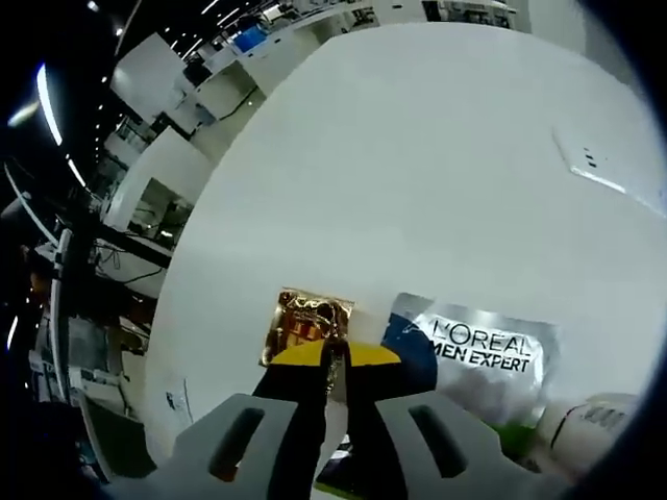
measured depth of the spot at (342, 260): 16cm.
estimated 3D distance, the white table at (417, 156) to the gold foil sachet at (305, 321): 16cm.
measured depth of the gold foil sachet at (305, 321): 13cm.
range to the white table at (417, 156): 17cm.
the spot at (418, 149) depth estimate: 18cm.
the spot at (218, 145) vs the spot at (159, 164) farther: The spot at (218, 145).
